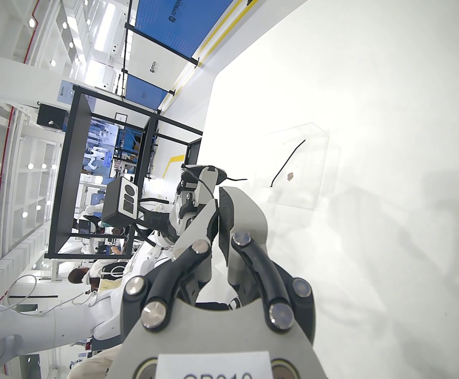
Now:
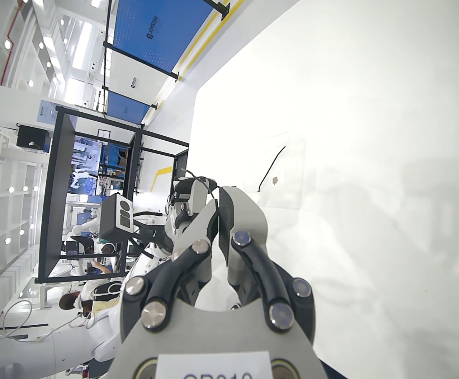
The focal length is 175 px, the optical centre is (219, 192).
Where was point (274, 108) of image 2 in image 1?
[296, 98]
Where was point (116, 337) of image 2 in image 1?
[116, 319]
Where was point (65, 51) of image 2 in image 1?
[87, 32]
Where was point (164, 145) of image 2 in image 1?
[178, 132]
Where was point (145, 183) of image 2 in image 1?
[158, 169]
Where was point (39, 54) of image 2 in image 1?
[62, 34]
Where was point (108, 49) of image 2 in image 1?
[129, 31]
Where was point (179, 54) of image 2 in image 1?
[200, 40]
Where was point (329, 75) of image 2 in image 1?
[362, 63]
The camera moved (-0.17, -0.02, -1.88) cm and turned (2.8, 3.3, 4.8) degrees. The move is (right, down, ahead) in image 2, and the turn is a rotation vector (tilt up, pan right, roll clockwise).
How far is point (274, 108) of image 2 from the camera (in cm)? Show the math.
Match in image 1: (296, 98)
Lens distortion: too large to triangulate
Depth by eye ≈ 34.1 cm
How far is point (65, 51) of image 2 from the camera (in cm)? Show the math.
Match in image 1: (87, 32)
Lens distortion: too large to triangulate
Depth by eye ≈ 364.6 cm
